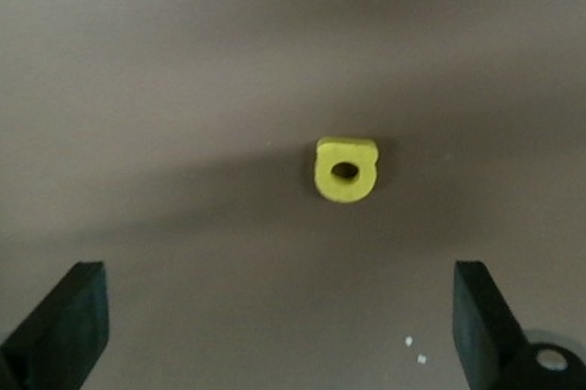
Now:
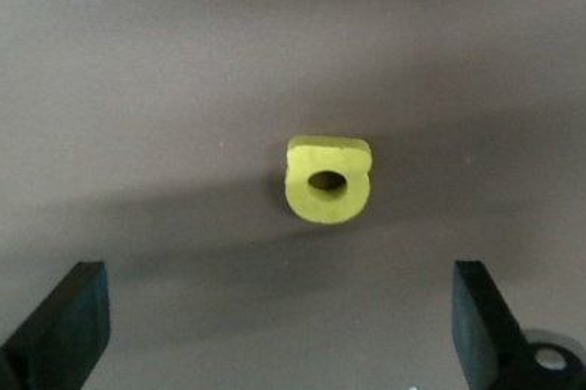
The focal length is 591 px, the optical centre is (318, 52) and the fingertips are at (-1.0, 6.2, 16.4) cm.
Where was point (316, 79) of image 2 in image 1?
[339, 94]
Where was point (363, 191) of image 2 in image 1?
[371, 178]
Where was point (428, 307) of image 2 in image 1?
[419, 270]
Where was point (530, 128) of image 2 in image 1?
[494, 129]
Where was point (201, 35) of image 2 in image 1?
[256, 63]
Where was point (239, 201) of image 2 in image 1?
[280, 183]
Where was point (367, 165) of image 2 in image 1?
[374, 158]
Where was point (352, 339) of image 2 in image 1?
[362, 295]
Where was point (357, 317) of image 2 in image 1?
[366, 277]
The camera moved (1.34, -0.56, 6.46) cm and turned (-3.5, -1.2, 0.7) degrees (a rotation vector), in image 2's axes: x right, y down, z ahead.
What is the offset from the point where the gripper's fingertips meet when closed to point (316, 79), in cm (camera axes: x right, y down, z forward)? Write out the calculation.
In image 1: (339, 94)
Lens distortion: small
With the camera's turn undone = (339, 94) rotated by (3.5, 1.2, -0.7) degrees = (352, 58)
Disparity in x = 352 - 316 = 36 px
Pixels from centre = 352 - 318 = 34 px
Depth = (focal length * move right - pixels from centre * move ahead) / disparity = (591 * 1.34 - 34 * 6.46) / 36 = (791.94 - 219.64) / 36 = 572.3 / 36 = 15.9 cm
Right of the camera = (x - centre x) * depth / focal length = (316 - 318) * 15.9 / 591 = -0.1 cm
Down from the camera = (y - centre y) * depth / focal length = (79 - 52) * 15.9 / 591 = 0.7 cm
Offset = (right, down, depth) - fingertips = (-0.1, 0.7, 15.9) - (-1.0, 6.2, 16.4) = (0.9, -5.5, -0.5) cm
Would closing now pinch that exact spot? no
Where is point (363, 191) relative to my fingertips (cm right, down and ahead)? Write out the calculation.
In image 1: (371, 178)
Lens distortion: small
With the camera's turn undone = (371, 178) rotated by (3.5, 1.2, -0.7) degrees = (384, 140)
Disparity in y = 140 - 191 = -51 px
Pixels from centre = 140 - 52 = 88 px
Depth = (focal length * move down - pixels from centre * move ahead) / disparity = (591 * (-0.56) - 88 * 6.46) / (-51) = (-330.96 - 568.48) / (-51) = -899.44 / (-51) = 17.6 cm
Right of the camera = (x - centre x) * depth / focal length = (363 - 318) * 17.6 / 591 = 1.3 cm
Down from the camera = (y - centre y) * depth / focal length = (191 - 52) * 17.6 / 591 = 4.1 cm
Offset = (right, down, depth) - fingertips = (1.3, 4.1, 17.6) - (-1.0, 6.2, 16.4) = (2.3, -2.1, 1.2) cm
Would closing now pinch that exact spot? no
